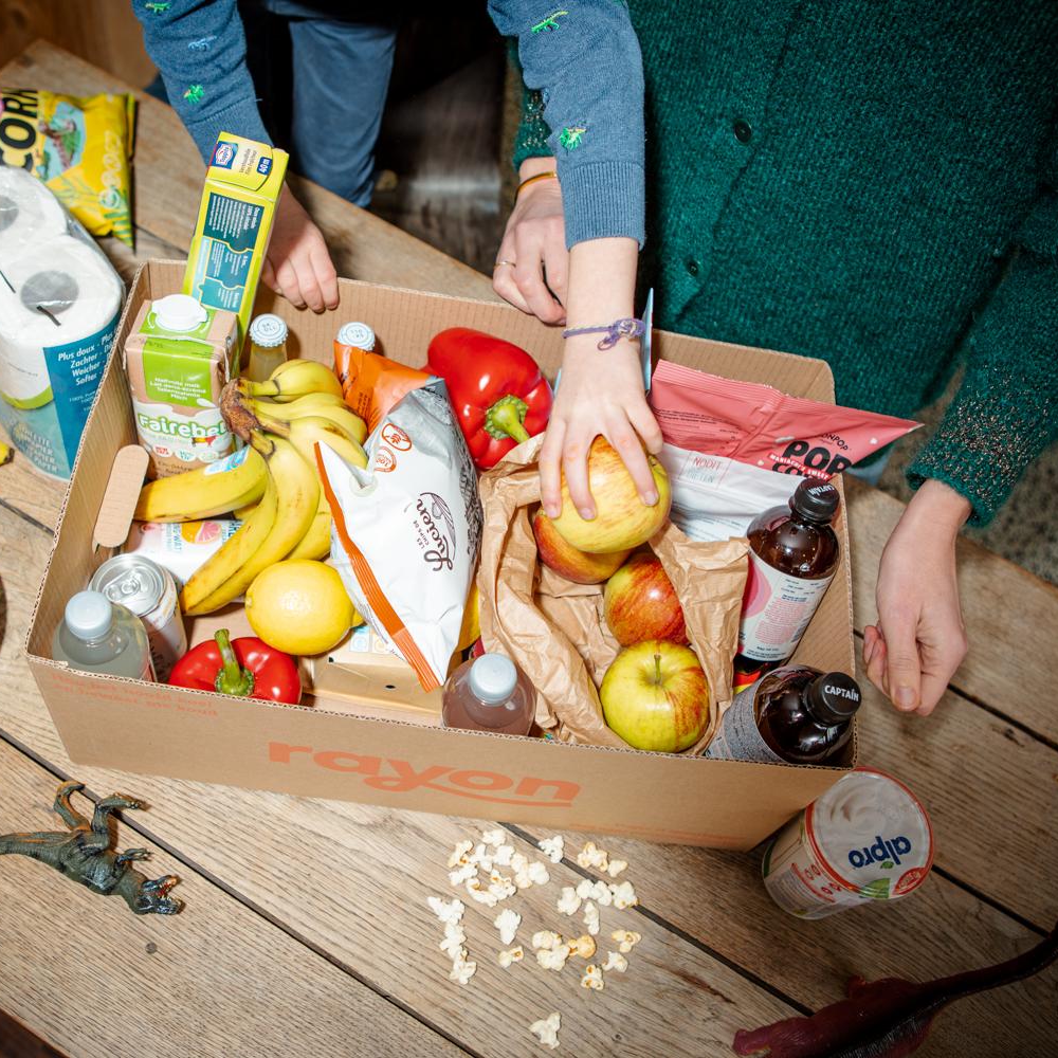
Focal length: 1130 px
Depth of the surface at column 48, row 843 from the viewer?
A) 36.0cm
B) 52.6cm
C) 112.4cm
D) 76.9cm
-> D
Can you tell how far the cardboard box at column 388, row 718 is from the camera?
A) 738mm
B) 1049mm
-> A
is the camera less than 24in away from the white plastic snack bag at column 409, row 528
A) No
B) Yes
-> A
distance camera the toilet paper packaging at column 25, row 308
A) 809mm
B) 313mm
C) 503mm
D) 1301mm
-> A
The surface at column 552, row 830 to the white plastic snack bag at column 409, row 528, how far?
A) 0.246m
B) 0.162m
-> A
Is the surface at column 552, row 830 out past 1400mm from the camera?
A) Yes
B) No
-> B
